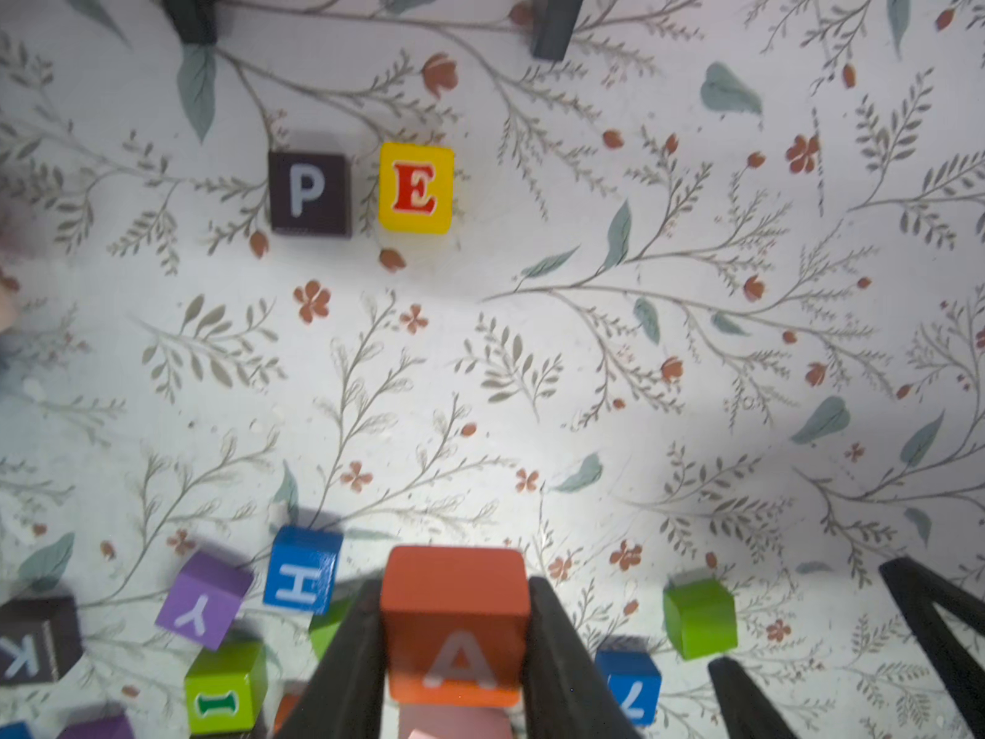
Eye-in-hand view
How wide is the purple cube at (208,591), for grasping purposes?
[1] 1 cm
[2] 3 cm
[2]
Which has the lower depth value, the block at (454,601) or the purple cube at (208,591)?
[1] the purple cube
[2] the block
[2]
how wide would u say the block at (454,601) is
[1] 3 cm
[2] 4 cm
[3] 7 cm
[1]
